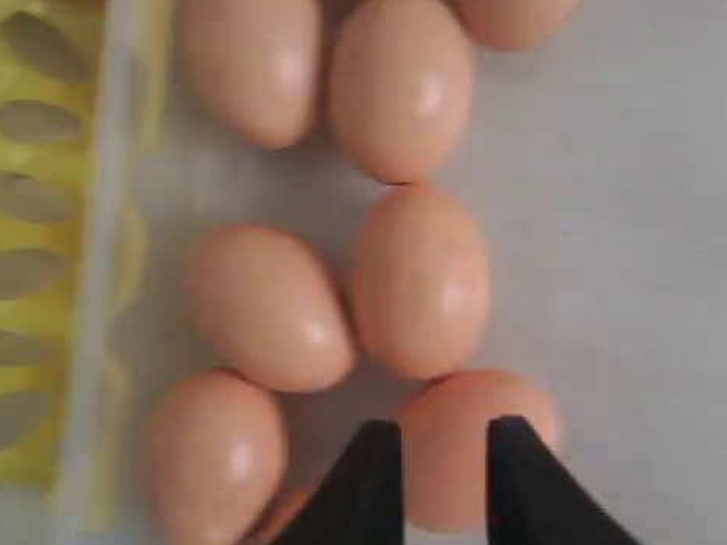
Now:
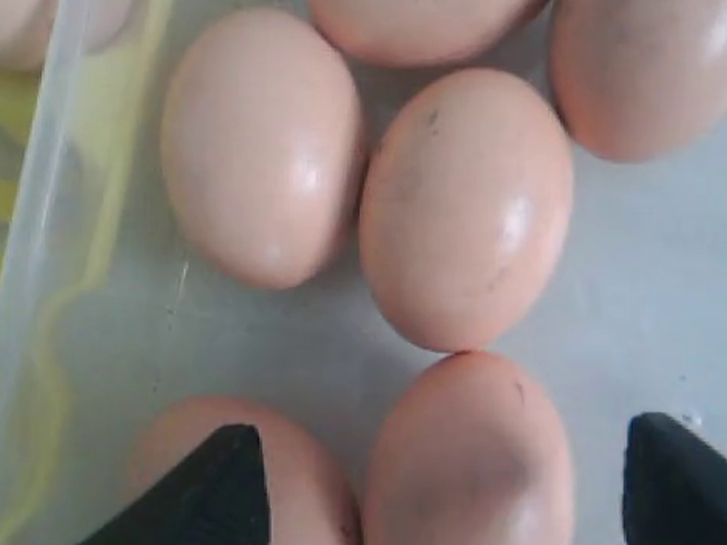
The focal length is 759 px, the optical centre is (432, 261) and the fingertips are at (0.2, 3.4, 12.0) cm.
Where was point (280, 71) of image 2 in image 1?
out of view
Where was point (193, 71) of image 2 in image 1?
out of view
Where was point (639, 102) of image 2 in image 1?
[507, 6]
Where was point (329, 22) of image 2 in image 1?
out of view
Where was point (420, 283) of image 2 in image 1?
[372, 133]
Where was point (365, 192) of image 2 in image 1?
[329, 79]
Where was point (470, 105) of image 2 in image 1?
[396, 12]
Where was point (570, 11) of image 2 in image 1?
out of view
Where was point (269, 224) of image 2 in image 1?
[266, 102]
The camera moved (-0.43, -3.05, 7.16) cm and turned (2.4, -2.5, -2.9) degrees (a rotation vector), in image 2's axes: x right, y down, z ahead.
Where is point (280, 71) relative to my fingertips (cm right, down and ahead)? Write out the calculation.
Match in image 1: out of view, so can't triangulate
Depth ≈ 14.0 cm
Right of the camera = (x − centre x) × depth / focal length = (280 − 432) × 14.0 / 759 = -2.8 cm
Down from the camera = (y − centre y) × depth / focal length = (71 − 261) × 14.0 / 759 = -3.5 cm
From the fingertips = (right, down, depth) − fingertips = (-2.8, -3.5, 14.0) − (0.2, 3.4, 12.0) = (-3.0, -6.9, 2.0) cm
Is that point where the fingertips would close? no
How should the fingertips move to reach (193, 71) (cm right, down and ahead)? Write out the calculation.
Match in image 1: out of view, so can't triangulate
Depth ≈ 14.3 cm
Right of the camera = (x − centre x) × depth / focal length = (193 − 432) × 14.3 / 759 = -4.5 cm
Down from the camera = (y − centre y) × depth / focal length = (71 − 261) × 14.3 / 759 = -3.6 cm
From the fingertips = (right, down, depth) − fingertips = (-4.5, -3.6, 14.3) − (0.2, 3.4, 12.0) = (-4.7, -7.0, 2.3) cm
Is that point where the fingertips would close? no
